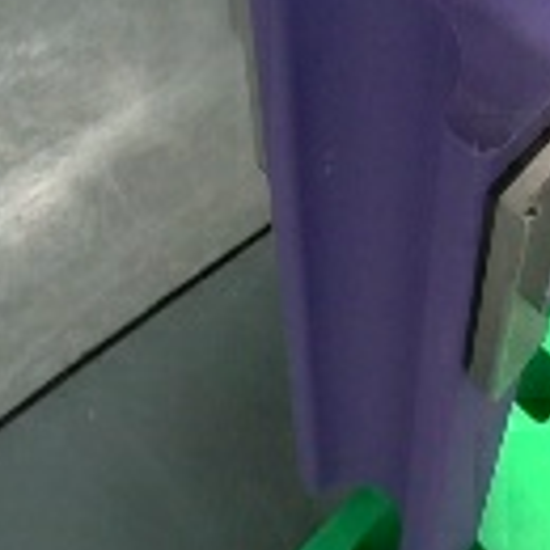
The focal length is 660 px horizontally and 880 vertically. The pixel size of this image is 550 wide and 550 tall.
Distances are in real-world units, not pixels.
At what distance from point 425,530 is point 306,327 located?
5.8 cm

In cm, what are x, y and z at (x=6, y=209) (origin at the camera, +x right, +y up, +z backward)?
(-13.6, 2.4, -36.1)

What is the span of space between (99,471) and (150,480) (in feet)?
0.087

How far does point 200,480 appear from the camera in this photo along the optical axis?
0.320 metres

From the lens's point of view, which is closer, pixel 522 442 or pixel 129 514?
pixel 522 442

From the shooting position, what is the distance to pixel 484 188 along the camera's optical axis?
11.5cm

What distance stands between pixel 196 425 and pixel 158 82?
15.3 cm

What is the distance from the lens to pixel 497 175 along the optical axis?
115 millimetres

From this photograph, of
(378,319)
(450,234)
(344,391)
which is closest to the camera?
(450,234)

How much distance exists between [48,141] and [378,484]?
232 mm

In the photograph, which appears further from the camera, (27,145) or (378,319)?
(27,145)

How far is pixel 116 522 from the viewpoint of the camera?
0.313 metres

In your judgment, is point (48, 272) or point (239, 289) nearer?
point (48, 272)

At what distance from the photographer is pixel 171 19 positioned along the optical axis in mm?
404

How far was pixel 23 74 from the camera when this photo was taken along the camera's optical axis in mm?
373

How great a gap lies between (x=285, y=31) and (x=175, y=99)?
0.855 feet

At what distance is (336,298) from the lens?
199 mm

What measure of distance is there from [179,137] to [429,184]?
0.850ft

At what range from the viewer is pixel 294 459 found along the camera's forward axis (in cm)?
32.1

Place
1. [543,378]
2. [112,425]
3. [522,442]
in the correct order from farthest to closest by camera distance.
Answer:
[112,425]
[543,378]
[522,442]

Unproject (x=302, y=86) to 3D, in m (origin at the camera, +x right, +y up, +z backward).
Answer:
(0.007, 0.032, -0.157)

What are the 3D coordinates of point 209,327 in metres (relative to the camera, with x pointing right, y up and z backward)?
(-0.036, -0.023, -0.374)

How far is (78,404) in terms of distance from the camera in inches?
13.96
